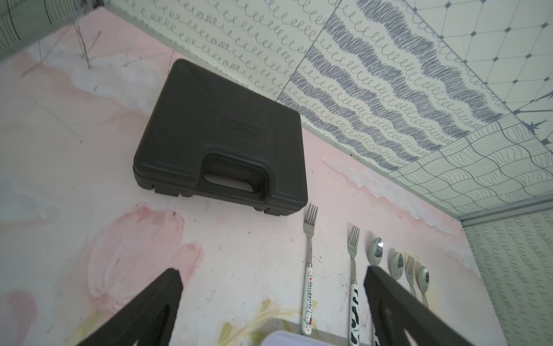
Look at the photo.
Taking depth into account, the spot at x=278, y=193 and the spot at x=310, y=189 are 13.9 centimeters apart.
From the viewpoint of this photo, the spot at x=125, y=302 is 20.2 centimeters away.
In camera coordinates, the spot at x=82, y=13 has a depth of 34.2 centimeters.
When the spot at x=282, y=278 and the spot at x=392, y=169 are compared by camera distance, the farther is the spot at x=392, y=169.
